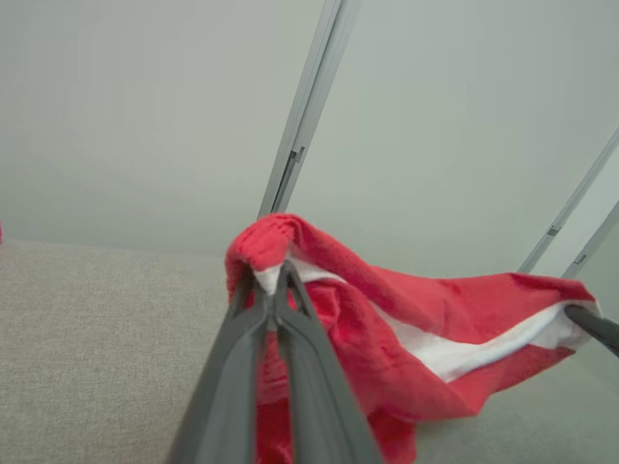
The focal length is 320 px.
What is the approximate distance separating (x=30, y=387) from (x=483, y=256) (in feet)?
4.040

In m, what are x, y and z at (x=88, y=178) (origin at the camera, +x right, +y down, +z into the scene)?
(-0.409, -0.100, 0.549)

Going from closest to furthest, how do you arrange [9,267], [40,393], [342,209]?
[40,393], [9,267], [342,209]

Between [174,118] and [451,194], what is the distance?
0.751m

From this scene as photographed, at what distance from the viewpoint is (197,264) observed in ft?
1.296

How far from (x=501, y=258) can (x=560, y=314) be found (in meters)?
1.054

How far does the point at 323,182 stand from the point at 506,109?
20.45 inches

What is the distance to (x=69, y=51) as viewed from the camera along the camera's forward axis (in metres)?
0.458

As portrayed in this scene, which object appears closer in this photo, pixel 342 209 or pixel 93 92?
pixel 93 92

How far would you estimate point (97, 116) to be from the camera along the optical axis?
51.4 cm

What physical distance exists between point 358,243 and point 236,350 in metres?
0.841

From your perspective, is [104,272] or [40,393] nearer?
[40,393]

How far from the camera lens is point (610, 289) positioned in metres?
1.015

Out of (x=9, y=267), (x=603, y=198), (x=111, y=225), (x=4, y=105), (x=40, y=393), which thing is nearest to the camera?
(x=40, y=393)

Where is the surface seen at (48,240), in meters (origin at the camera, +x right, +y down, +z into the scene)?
(-0.505, 0.014, 0.558)

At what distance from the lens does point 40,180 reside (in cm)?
51.7

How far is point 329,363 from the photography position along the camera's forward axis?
0.219ft

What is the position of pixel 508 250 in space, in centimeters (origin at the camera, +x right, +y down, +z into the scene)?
(69.6, 6.6, 116.6)

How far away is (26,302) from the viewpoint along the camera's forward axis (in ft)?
0.779

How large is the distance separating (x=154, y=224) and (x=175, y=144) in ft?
0.577

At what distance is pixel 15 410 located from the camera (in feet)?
0.535

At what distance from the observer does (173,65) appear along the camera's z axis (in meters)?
0.529
